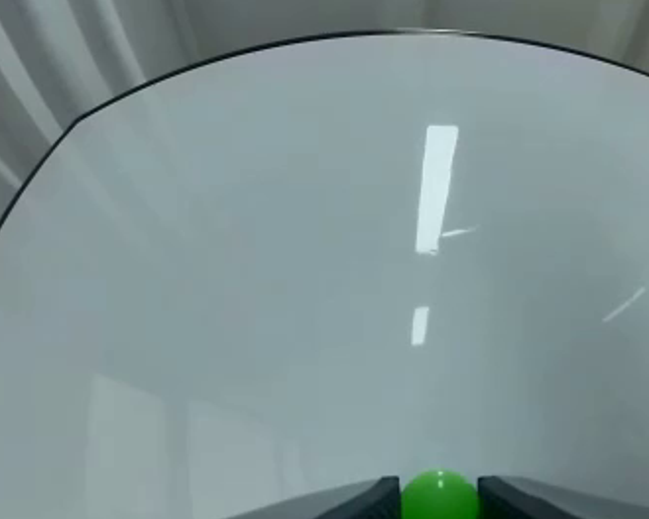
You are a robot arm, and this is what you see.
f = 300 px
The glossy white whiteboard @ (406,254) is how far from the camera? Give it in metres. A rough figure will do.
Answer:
Approximately 0.15 metres
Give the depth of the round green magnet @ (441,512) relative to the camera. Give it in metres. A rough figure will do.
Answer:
Approximately 0.07 metres
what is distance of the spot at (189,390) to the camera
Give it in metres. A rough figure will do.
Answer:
Approximately 0.14 metres
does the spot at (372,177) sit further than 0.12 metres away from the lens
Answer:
Yep
